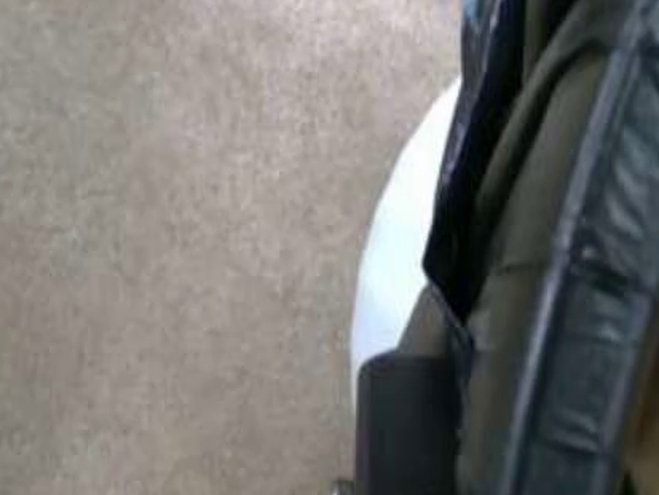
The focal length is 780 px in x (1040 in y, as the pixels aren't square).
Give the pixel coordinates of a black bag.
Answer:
(586,245)

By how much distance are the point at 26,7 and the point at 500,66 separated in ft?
1.936

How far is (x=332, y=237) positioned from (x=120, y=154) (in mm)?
158

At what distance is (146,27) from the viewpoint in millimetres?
642

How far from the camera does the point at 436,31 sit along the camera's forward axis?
0.708 m

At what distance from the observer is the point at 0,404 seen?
477 mm

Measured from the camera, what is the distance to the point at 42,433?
1.554 feet

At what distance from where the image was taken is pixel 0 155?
0.560 metres

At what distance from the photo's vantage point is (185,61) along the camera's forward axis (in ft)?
2.078

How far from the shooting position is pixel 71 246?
53.6 centimetres

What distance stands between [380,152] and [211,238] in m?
0.150

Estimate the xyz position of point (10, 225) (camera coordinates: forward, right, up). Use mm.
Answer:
(536, -209, 9)

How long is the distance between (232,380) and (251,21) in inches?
10.09

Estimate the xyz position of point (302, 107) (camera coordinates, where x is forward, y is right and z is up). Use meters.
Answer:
(0.633, -0.020, 0.082)

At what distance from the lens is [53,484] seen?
460 mm
